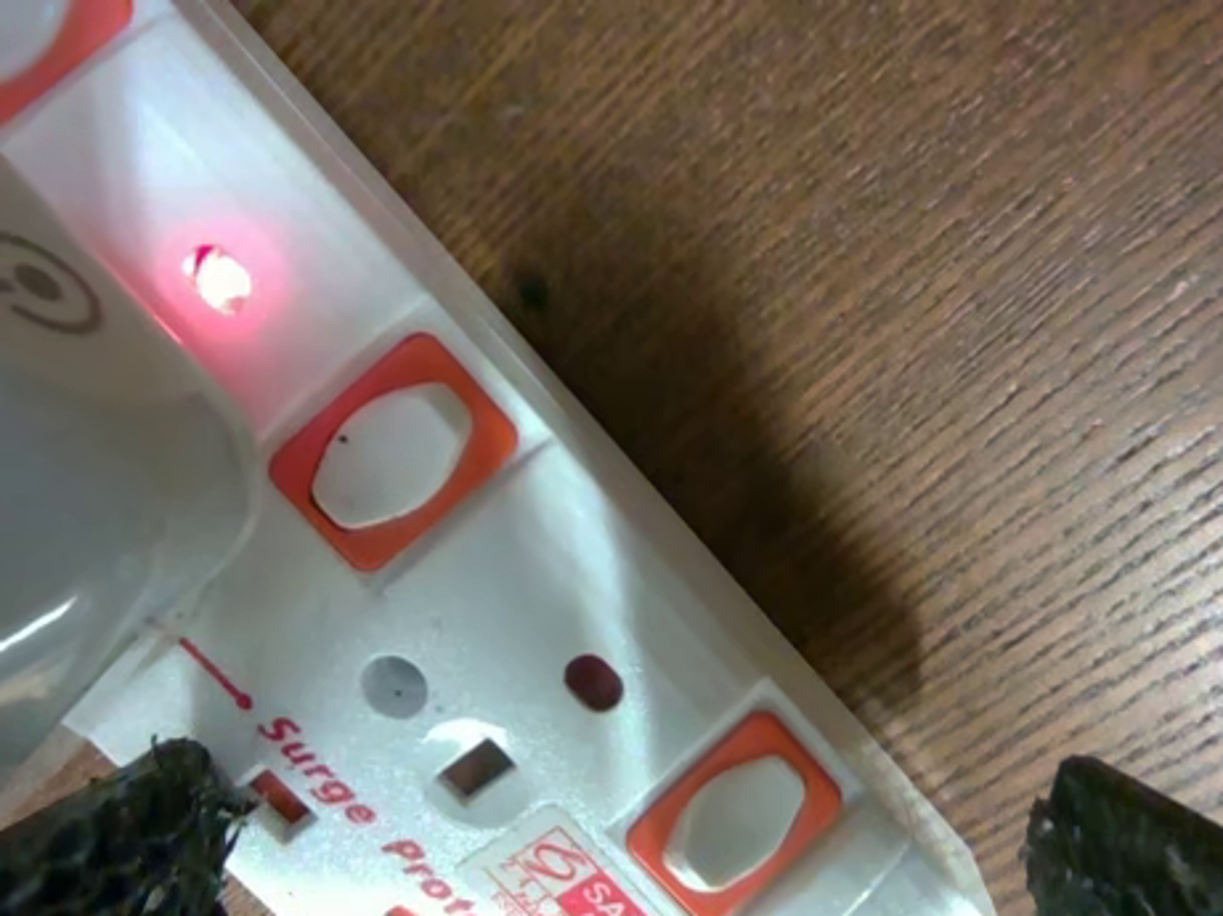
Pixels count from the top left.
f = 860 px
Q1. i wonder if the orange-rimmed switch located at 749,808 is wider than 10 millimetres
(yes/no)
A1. yes

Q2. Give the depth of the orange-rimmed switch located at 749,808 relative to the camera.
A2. ~9.4 centimetres

